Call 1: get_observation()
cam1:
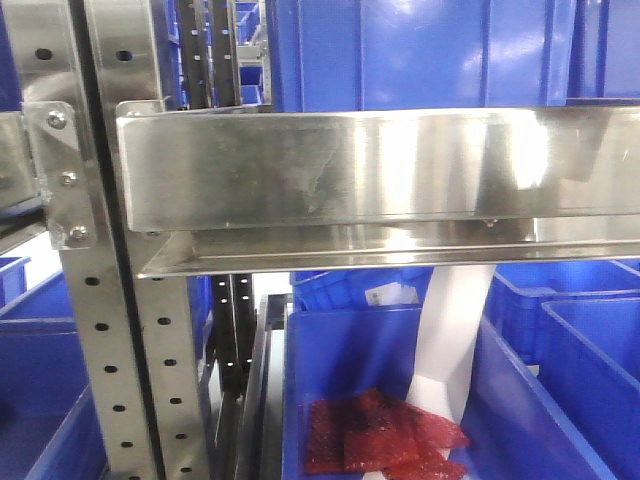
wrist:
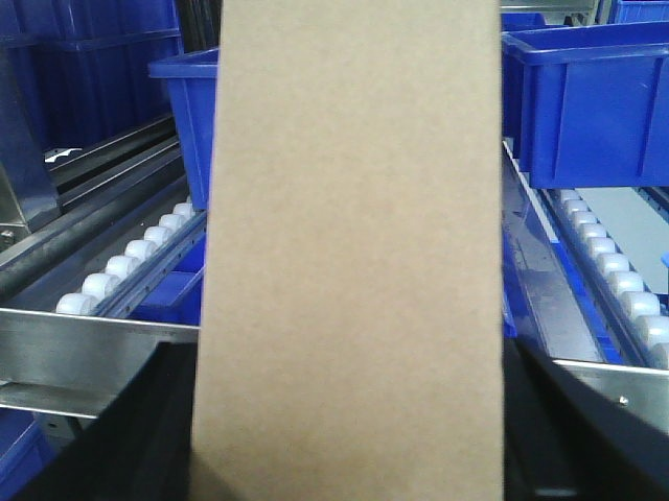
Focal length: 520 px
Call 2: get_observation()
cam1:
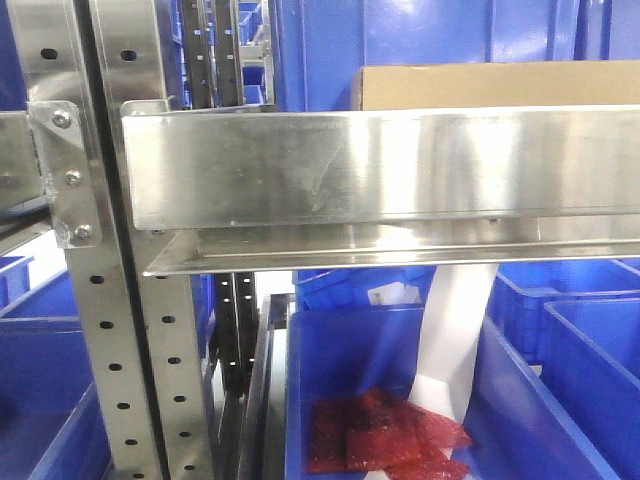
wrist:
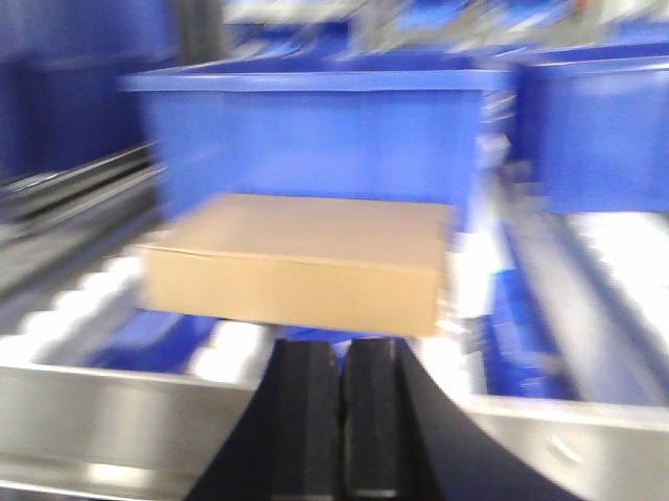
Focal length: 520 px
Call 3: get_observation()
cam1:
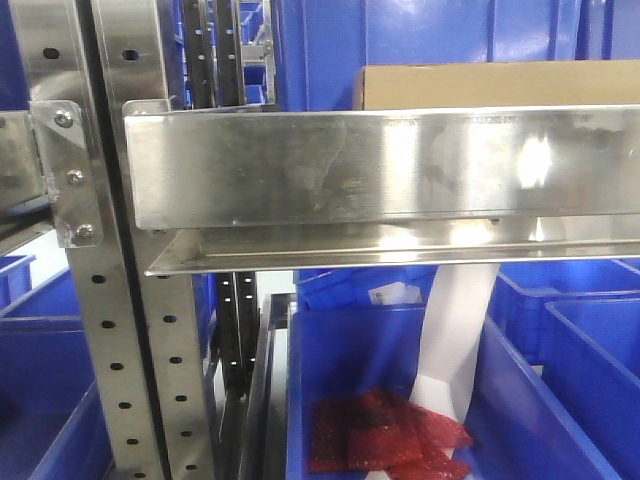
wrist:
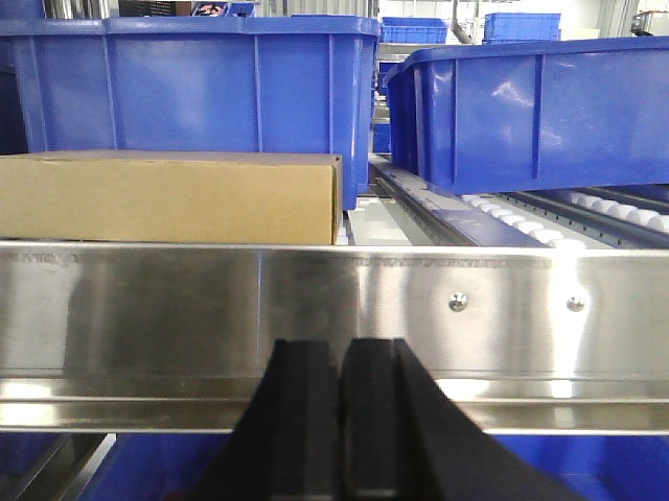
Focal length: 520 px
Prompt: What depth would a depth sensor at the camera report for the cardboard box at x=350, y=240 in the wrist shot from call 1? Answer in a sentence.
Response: The distance between the lens and the cardboard box at x=350, y=240 in the wrist shot from call 1 is 85 mm.

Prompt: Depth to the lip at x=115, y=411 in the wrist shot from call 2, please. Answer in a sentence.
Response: The camera is separated from the lip at x=115, y=411 in the wrist shot from call 2 by 301 mm.

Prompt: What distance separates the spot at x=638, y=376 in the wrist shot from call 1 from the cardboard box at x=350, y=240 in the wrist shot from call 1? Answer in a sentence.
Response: The real-world distance between the spot at x=638, y=376 in the wrist shot from call 1 and the cardboard box at x=350, y=240 in the wrist shot from call 1 is approximately 312 mm.

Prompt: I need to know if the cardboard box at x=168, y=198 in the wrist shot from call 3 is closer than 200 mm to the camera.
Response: no

